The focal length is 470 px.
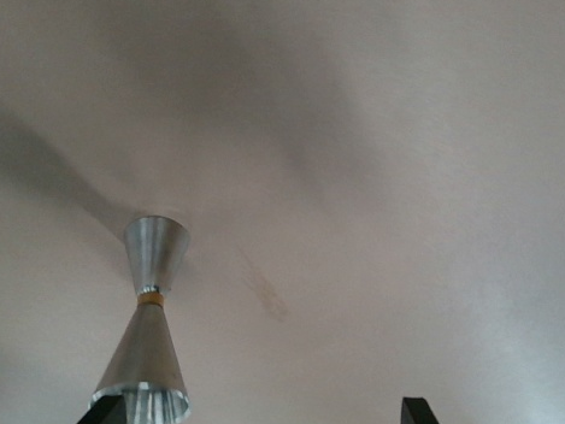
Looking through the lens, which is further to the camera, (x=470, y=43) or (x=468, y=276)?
(x=468, y=276)

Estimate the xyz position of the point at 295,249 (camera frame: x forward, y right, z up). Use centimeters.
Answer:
(32.3, 0.9, -2.7)

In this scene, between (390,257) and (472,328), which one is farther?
(472,328)

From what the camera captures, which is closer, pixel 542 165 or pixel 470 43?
pixel 470 43

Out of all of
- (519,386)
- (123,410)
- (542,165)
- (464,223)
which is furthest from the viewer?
(519,386)

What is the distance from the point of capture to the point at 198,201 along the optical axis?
28.4 centimetres

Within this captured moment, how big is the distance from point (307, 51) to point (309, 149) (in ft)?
0.188

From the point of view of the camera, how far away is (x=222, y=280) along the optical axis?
0.337m

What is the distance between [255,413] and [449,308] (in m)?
0.245

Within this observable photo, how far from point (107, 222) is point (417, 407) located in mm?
219

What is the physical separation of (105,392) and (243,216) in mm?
131

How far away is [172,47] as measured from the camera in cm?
21.9

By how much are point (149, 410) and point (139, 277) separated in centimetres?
8.2

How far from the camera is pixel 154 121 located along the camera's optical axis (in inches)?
9.60

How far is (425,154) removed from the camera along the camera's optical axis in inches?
10.97

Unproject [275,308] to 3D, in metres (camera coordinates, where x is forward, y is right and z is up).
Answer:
(0.368, -0.006, -0.077)

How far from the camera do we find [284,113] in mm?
250

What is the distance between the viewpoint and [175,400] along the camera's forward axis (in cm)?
22.4

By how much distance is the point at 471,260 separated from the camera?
35.5cm

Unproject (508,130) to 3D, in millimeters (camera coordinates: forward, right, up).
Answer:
(274, 133, 48)

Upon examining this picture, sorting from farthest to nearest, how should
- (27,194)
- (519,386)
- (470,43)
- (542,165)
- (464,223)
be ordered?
1. (519,386)
2. (464,223)
3. (542,165)
4. (27,194)
5. (470,43)

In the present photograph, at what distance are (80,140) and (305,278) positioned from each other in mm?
180

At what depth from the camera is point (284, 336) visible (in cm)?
39.7
